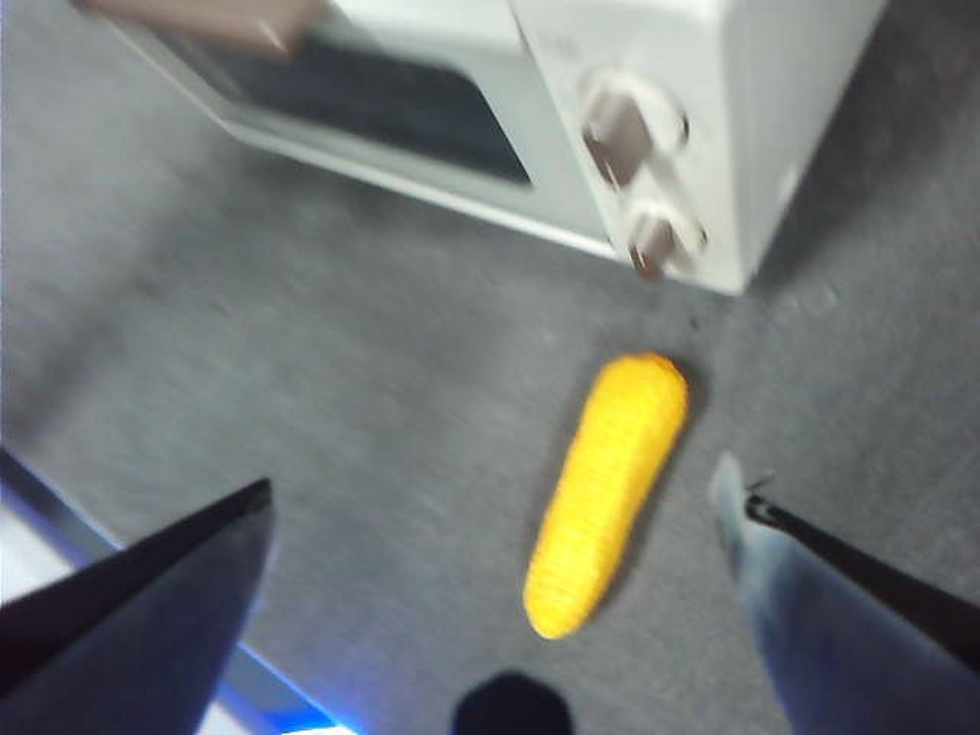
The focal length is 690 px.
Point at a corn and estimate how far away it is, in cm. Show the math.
Location: (634, 412)
Endpoints: (537, 630), (659, 356)
Size in pixels = √((659 − 537)² + (630 − 356)²) = 300 px
True size ≈ 13.4 cm
Depth = focal length × true size / size in pixels = 690 × 13.4 / 300 = 30.8 cm
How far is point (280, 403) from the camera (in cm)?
41.6
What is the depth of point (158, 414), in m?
0.444
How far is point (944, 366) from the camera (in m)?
0.304
